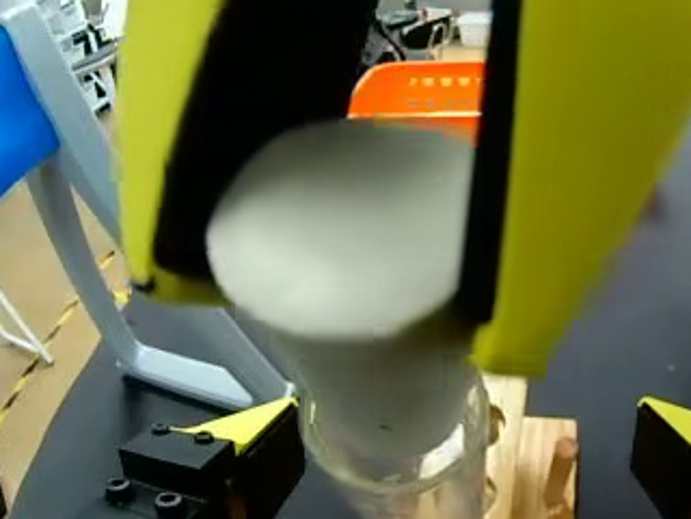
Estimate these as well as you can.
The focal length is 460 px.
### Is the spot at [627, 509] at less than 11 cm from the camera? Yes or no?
no

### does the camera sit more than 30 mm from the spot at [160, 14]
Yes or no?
yes

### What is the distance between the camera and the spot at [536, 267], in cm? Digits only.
5.6

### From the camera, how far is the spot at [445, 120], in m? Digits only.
0.368

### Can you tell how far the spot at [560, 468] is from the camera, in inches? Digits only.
6.4

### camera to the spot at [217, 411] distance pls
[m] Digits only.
0.303

